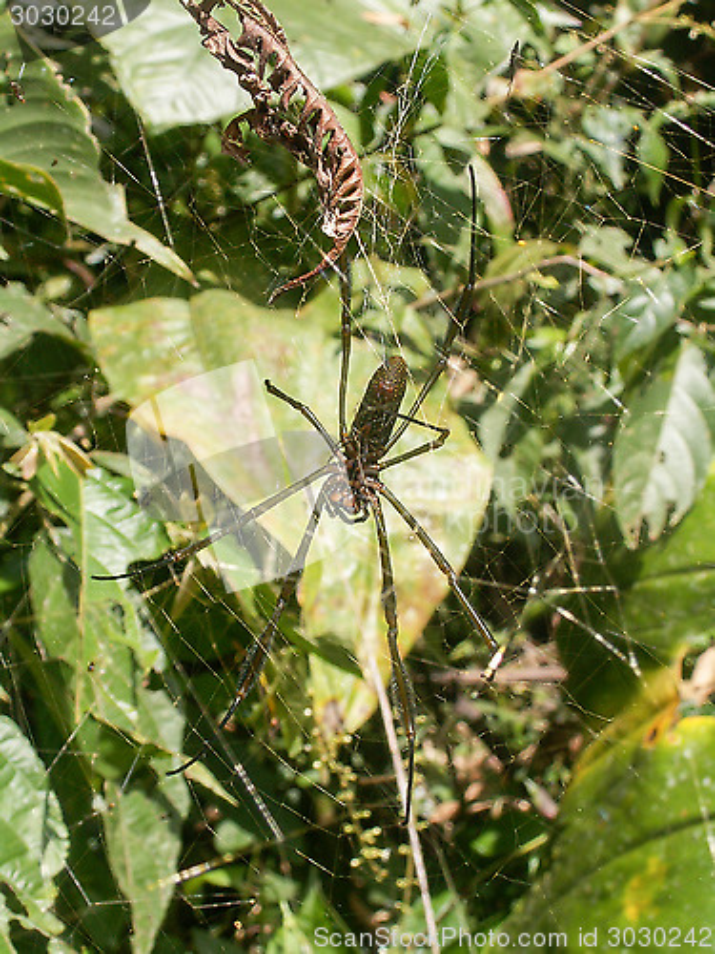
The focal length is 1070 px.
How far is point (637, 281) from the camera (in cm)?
29.6
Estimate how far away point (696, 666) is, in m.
0.274
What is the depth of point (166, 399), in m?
0.264
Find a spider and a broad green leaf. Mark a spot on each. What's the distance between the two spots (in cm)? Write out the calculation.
Spider: pixel (357, 504), depth ~ 26.7 cm
Broad green leaf: pixel (273, 426), depth ~ 26.7 cm
Gap across the image ~ 2.9 cm
Depth gap = 26.7 - 26.7 = 0.0 cm
Distance = sqrt(gap across the image**2 + depth gap**2) = sqrt(2.9**2 + 0.0**2) = 2.9 cm
